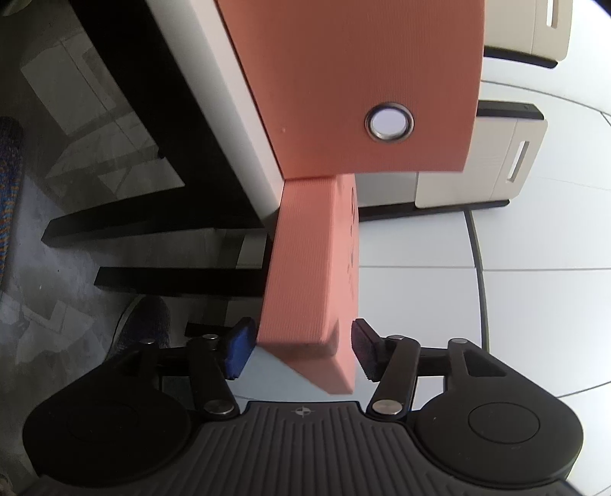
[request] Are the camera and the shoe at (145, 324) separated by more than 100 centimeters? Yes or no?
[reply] no
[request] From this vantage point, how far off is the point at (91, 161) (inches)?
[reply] Approximately 15.0 inches.
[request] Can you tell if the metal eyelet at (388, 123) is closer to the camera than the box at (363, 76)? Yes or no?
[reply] no
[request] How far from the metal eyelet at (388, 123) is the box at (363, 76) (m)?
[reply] My estimate is 0.032 meters.
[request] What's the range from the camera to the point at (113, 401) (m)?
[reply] The depth is 0.054 meters.
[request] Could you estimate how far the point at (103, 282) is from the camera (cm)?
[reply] 39.4 centimeters from the camera.
